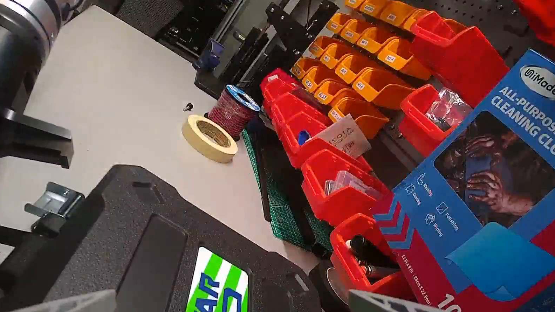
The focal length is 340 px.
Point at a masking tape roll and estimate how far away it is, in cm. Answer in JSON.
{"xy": [202, 133], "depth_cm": 67.3}
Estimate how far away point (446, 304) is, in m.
0.28
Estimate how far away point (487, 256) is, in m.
0.26
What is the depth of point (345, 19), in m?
0.85
